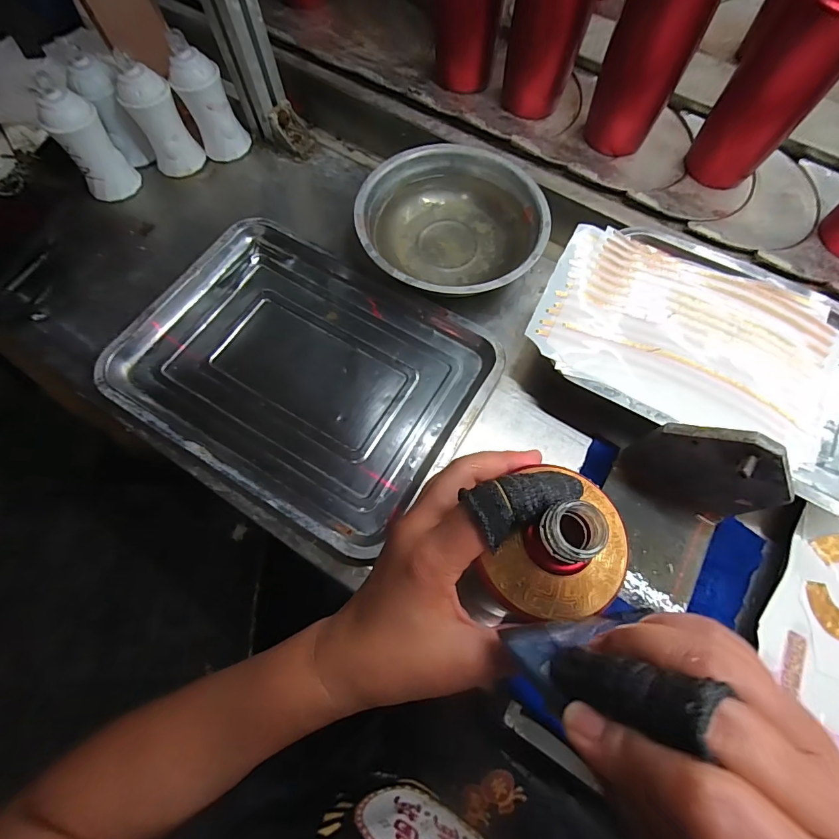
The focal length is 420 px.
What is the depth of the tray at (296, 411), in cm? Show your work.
Edge pixels: (171, 286), (445, 466)
True size ≈ 32.9 cm
Size in the image = sqrt((445 - 171)^2 + (466 - 286)^2) = 328 px
Distance = focal length * true size / size in the image = 420 * 32.9 / 328 = 42.1 cm
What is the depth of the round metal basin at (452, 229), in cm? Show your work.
Edge pixels: (353, 219), (551, 219)
True size ≈ 21.7 cm
Size in the image = 551 - 353 = 198 px
Distance = focal length * true size / size in the image = 420 * 21.7 / 198 = 46.0 cm
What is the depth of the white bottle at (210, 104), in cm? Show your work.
Edge pixels: (170, 30), (235, 161)
True size ≈ 17.0 cm
Size in the image = sqrt((235 - 170)^2 + (161 - 30)^2) = 146 px
Distance = focal length * true size / size in the image = 420 * 17.0 / 146 = 48.9 cm
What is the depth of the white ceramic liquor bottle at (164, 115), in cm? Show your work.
Edge pixels: (119, 53), (192, 175)
True size ≈ 16.5 cm
Size in the image = sqrt((192 - 119)^2 + (175 - 53)^2) = 142 px
Distance = focal length * true size / size in the image = 420 * 16.5 / 142 = 48.8 cm
